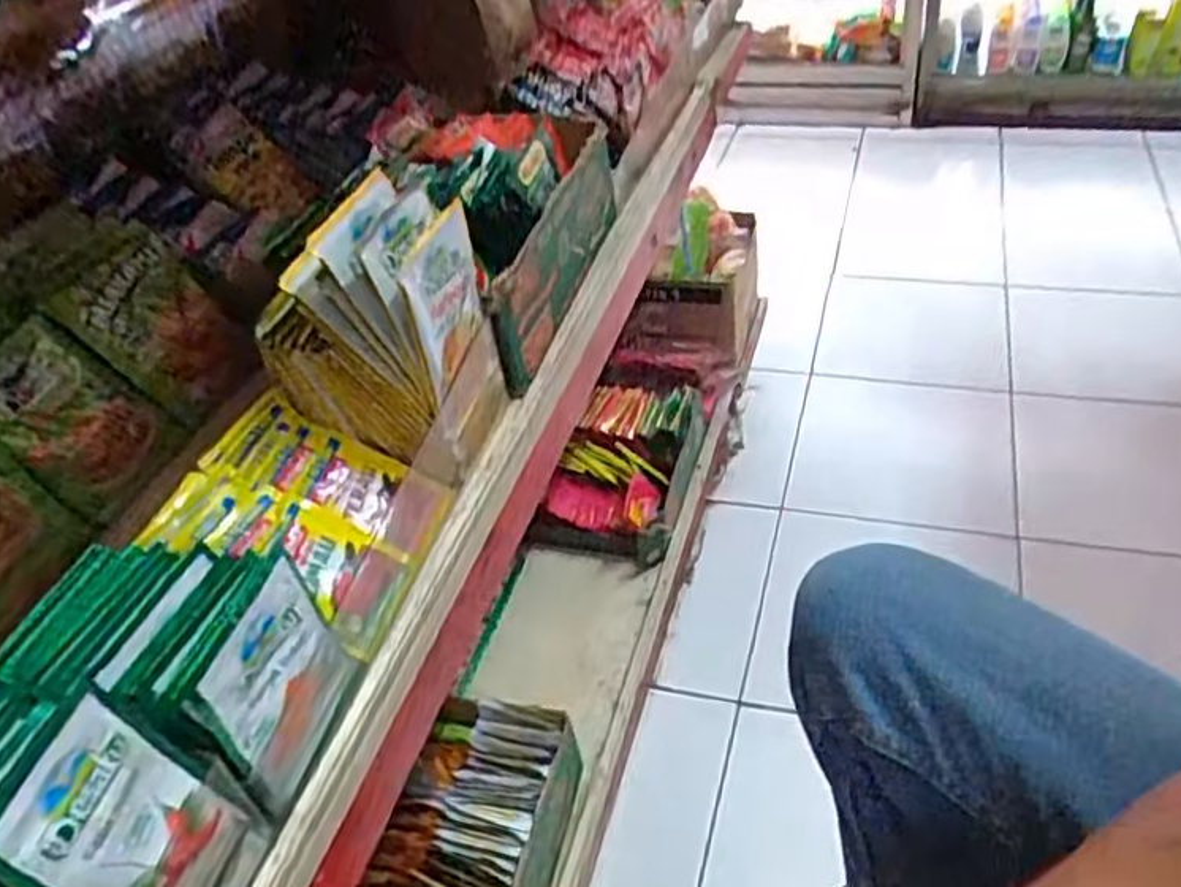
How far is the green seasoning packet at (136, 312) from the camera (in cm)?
62.7
